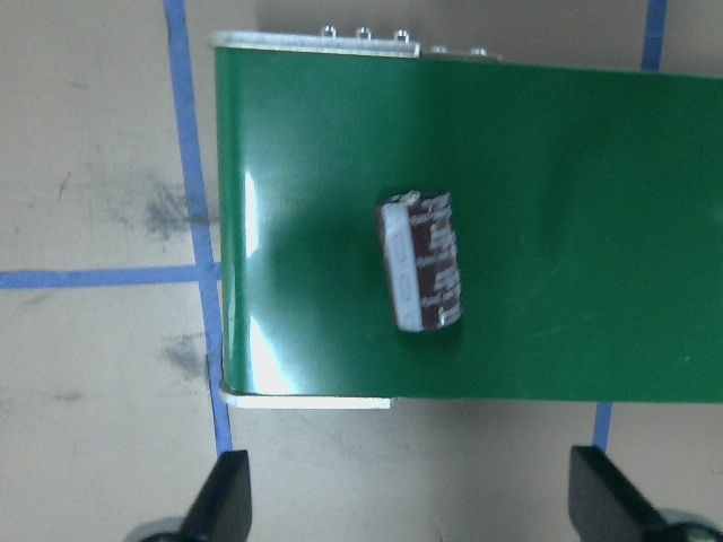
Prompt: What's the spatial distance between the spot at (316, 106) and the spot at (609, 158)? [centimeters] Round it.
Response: ~13 cm

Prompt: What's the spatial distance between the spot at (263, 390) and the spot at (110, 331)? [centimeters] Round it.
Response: ~12 cm

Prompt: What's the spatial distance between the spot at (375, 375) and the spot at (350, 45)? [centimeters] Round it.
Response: ~14 cm

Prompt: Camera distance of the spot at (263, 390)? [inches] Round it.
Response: ~10 in

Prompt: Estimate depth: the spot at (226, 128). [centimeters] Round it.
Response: ~21 cm

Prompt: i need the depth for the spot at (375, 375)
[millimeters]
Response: ~242 mm

